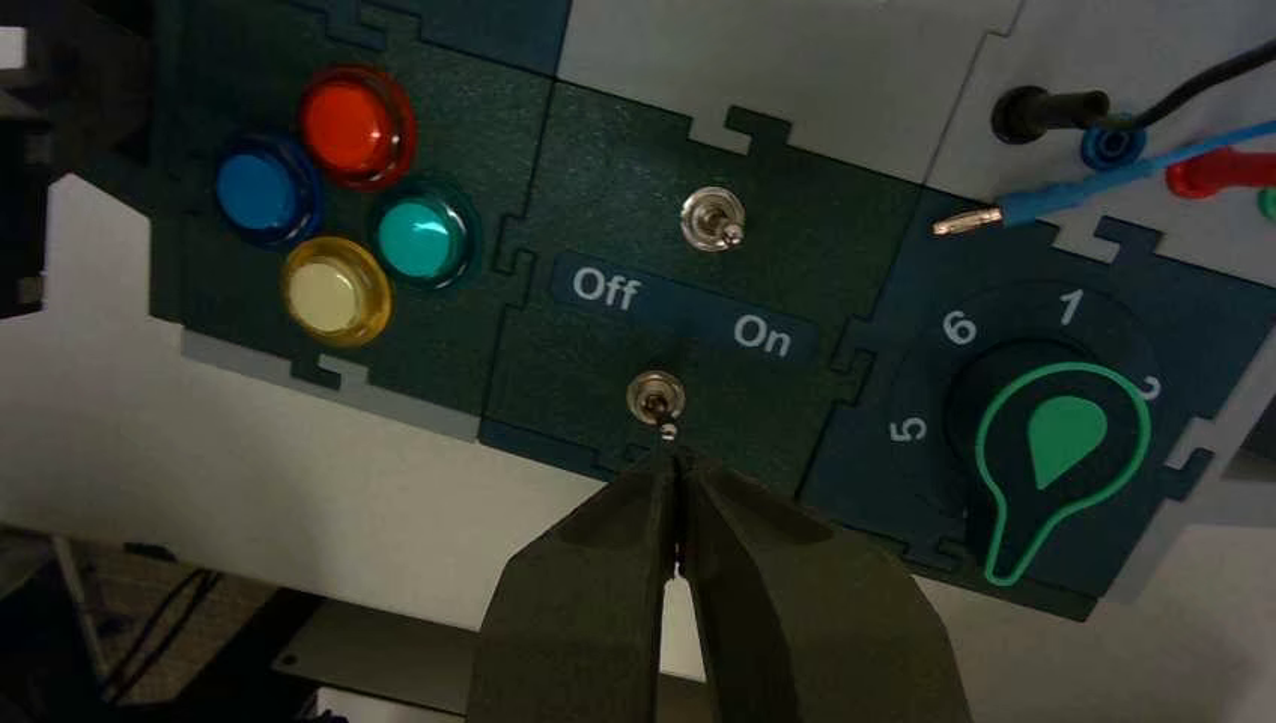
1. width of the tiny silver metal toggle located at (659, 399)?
around 17 mm
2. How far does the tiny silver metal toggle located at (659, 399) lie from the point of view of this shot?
around 187 mm
